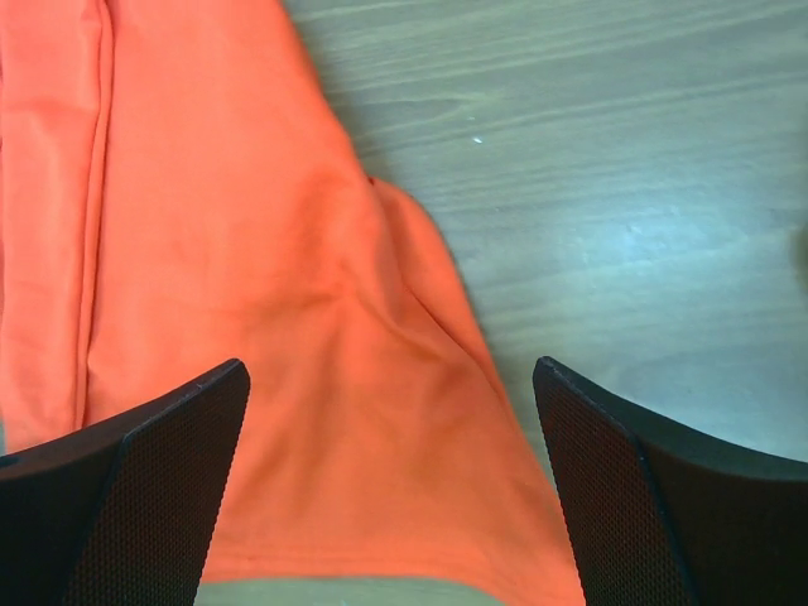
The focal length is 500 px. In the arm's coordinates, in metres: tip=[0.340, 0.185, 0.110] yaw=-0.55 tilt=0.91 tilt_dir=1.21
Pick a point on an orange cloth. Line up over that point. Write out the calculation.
Orange cloth: at (197, 221)
Where the gripper would land: (436, 351)
Gap right in the picture ≈ -0.121 m
Gap up in the picture ≈ 0.065 m
Picture right, in the arm's axes = (cos(yaw), sin(yaw)) = (cos(-0.55), sin(-0.55)) = (0.853, -0.523)
Picture up, in the arm's axes = (-sin(yaw), cos(yaw)) = (0.523, 0.853)
Move = gap right × picture right + gap up × picture up = -0.121 × (0.853, -0.523) + 0.065 × (0.523, 0.853) = (-0.069, 0.119) m
Goal = tip + move = (0.340, 0.185) + (-0.069, 0.119) = (0.271, 0.304) m
Length of the move = √((-0.069)² + 0.119²) = 0.138 m
Lined up already (within 0.02 m)? 0.138 ≥ 0.02, so no
